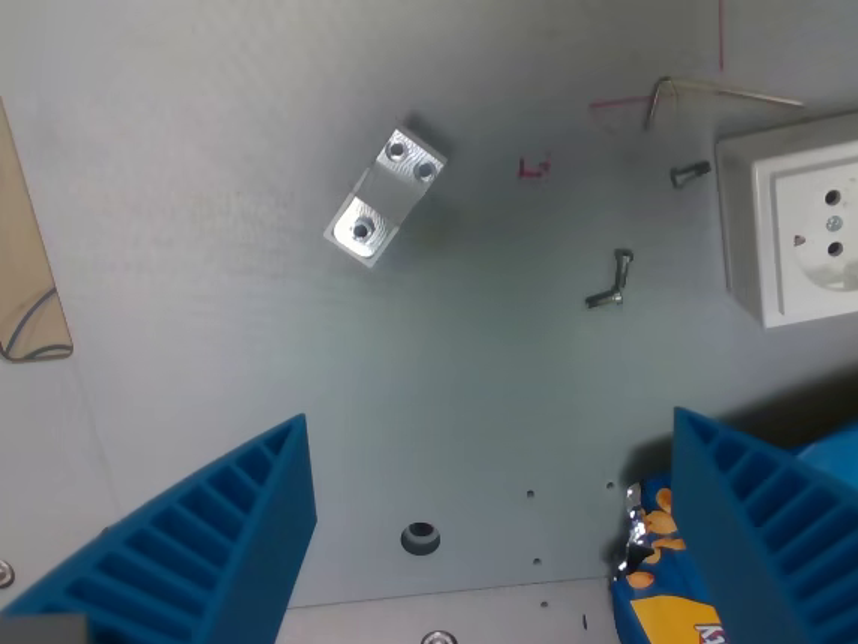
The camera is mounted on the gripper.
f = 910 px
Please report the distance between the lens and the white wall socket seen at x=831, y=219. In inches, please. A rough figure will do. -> Approximately 13 in.
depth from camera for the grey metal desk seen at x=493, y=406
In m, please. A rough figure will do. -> Depth: 0.40 m.
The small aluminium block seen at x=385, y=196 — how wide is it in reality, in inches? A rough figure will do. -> 1 in, roughly.
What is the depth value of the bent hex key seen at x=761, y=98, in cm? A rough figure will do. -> Looks like 35 cm.
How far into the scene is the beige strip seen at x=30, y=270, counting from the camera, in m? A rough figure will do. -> Around 0.37 m.
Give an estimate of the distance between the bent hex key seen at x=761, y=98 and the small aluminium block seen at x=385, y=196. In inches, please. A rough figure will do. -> Looks like 6 in.
